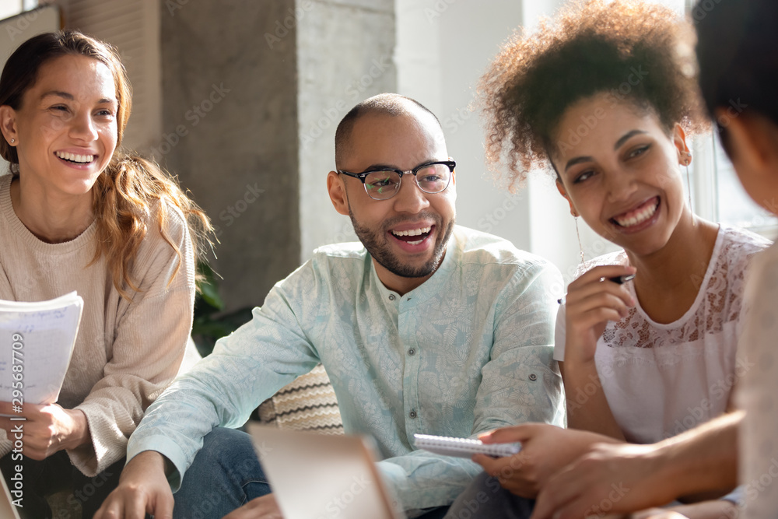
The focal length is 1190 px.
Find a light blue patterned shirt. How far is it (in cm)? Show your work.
Position in the image: (386, 360)
Endpoints: (149, 407), (551, 332)
Span in pixels = √((551 - 149)² + (407 - 332)²) = 409 px
Actual span ≈ 50.4 cm
Depth = focal length · actual span / span in pixels = 1190 · 50.4 / 409 = 146.6 cm
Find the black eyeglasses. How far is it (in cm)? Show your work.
Position in the image: (394, 179)
Endpoints: (338, 171), (453, 173)
Span in pixels = √((453 - 338)² + (173 - 171)²) = 115 px
Actual span ≈ 14.2 cm
Depth = focal length · actual span / span in pixels = 1190 · 14.2 / 115 = 146.9 cm
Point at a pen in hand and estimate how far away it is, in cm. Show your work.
Position in the image: (614, 279)
Endpoints: (556, 301), (634, 275)
Span in pixels = √((634 - 556)² + (301 - 275)²) = 82 px
Actual span ≈ 8.7 cm
Depth = focal length · actual span / span in pixels = 1190 · 8.7 / 82 = 126.3 cm
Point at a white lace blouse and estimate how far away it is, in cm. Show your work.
Position in the image: (674, 351)
Endpoints: (619, 426), (758, 236)
Span in pixels = √((758 - 619)² + (426 - 236)²) = 235 px
Actual span ≈ 25.4 cm
Depth = focal length · actual span / span in pixels = 1190 · 25.4 / 235 = 128.6 cm
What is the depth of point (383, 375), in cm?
148.3
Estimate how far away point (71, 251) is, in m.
1.615
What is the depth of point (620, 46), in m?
1.339
